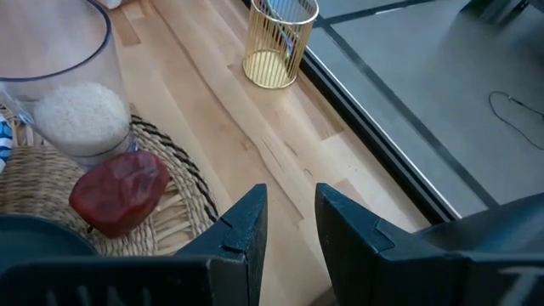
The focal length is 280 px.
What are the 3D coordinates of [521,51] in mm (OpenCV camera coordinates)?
(1966, -780, 2136)

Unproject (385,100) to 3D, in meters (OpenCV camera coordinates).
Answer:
(0.686, -0.301, 1.632)

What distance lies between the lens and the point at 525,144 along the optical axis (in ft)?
5.297

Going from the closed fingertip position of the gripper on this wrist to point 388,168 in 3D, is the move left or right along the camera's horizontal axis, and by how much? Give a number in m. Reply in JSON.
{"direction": "right", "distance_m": 0.136}

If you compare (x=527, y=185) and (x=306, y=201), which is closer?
(x=306, y=201)

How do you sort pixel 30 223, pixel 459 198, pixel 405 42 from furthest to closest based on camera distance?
pixel 405 42 > pixel 459 198 > pixel 30 223

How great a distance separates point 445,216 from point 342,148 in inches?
5.34

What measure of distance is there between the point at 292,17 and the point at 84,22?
0.226 metres

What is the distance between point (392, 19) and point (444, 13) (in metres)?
0.560

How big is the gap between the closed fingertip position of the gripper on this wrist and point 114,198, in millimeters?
170

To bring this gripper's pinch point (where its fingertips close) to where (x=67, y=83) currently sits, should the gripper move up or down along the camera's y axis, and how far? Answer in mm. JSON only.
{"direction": "up", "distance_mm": 59}

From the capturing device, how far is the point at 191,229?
0.266 meters

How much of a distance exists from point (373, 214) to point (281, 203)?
0.738ft

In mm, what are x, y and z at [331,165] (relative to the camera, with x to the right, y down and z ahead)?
(74, 17, 334)

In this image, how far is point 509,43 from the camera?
2.173m

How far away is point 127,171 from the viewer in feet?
0.742

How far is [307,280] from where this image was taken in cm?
26.2

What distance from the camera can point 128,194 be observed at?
0.220m

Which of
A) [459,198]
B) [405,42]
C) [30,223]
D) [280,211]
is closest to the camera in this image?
[30,223]

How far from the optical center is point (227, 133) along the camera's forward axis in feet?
1.091

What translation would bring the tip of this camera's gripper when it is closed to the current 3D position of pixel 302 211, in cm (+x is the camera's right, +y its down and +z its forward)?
(2.4, 4.6, 18.9)

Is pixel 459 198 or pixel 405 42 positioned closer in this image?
pixel 459 198

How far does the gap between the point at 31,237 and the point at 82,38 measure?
168 millimetres

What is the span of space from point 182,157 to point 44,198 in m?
0.130

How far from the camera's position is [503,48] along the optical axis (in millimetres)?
2134

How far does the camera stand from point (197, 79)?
14.52 inches

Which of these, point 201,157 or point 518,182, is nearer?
point 201,157
